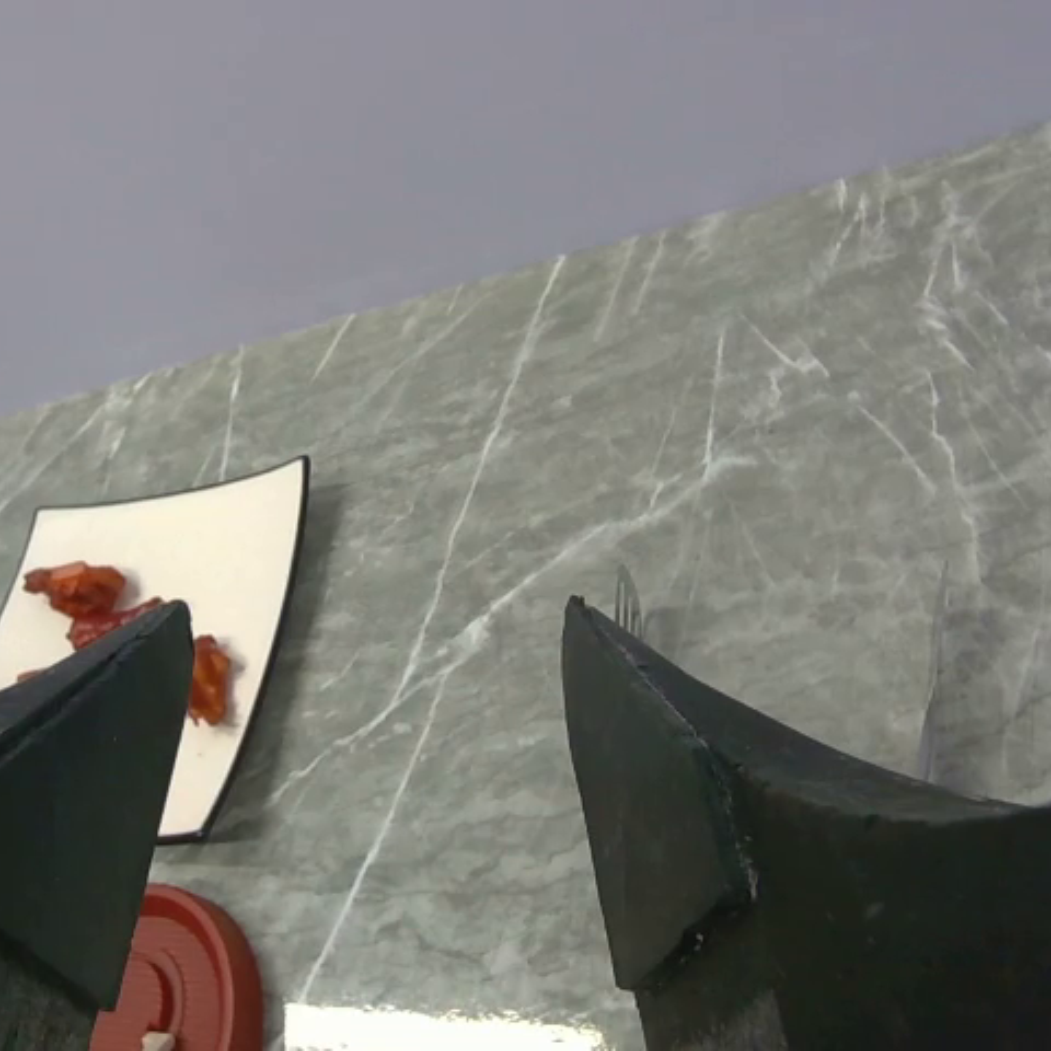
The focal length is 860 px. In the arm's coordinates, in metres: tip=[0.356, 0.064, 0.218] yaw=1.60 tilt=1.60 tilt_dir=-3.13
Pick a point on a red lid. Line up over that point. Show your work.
Red lid: at (193, 990)
Where the gripper would land: (645, 948)
Error right in the picture ≈ -0.175 m
Error up in the picture ≈ -0.001 m
Picture right, in the arm's axes = (cos(yaw), sin(yaw)) = (cos(1.60), sin(1.60)) = (-0.029, 1.000)
Picture up, in the arm's axes = (-sin(yaw), cos(yaw)) = (-1.000, -0.029)
Move = error right × picture right + error up × picture up = -0.175 × (-0.029, 1.000) + (-0.001) × (-1.000, -0.029) = (0.006, -0.175) m
New position = tip + move = (0.356, 0.064) + (0.006, -0.175) = (0.362, -0.111) m
Distance to move = √(0.006² + (-0.175)²) = 0.175 m
Lined up already (within 0.02 m)? 0.175 ≥ 0.02, so no
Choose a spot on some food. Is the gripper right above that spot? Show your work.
Food: at (82, 590)
Where the gripper would land: (645, 948)
Error right in the picture ≈ -0.270 m
Error up in the picture ≈ 0.206 m
Picture right, in the arm's axes = (cos(yaw), sin(yaw)) = (cos(1.60), sin(1.60)) = (-0.029, 1.000)
Picture up, in the arm's axes = (-sin(yaw), cos(yaw)) = (-1.000, -0.029)
Move = error right × picture right + error up × picture up = -0.270 × (-0.029, 1.000) + 0.206 × (-1.000, -0.029) = (-0.198, -0.276) m
New position = tip + move = (0.356, 0.064) + (-0.198, -0.276) = (0.158, -0.212) m
Distance to move = √((-0.198)² + (-0.276)²) = 0.340 m
Lined up (within 0.02 m)? 0.340 ≥ 0.02, so no
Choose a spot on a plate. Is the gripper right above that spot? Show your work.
Plate: at (217, 548)
Where the gripper would land: (645, 948)
Error right in the picture ≈ -0.195 m
Error up in the picture ≈ 0.225 m
Picture right, in the arm's axes = (cos(yaw), sin(yaw)) = (cos(1.60), sin(1.60)) = (-0.029, 1.000)
Picture up, in the arm's axes = (-sin(yaw), cos(yaw)) = (-1.000, -0.029)
Move = error right × picture right + error up × picture up = -0.195 × (-0.029, 1.000) + 0.225 × (-1.000, -0.029) = (-0.219, -0.202) m
New position = tip + move = (0.356, 0.064) + (-0.219, -0.202) = (0.137, -0.138) m
Distance to move = √((-0.219)² + (-0.202)²) = 0.298 m
Lined up (within 0.02 m)? 0.298 ≥ 0.02, so no
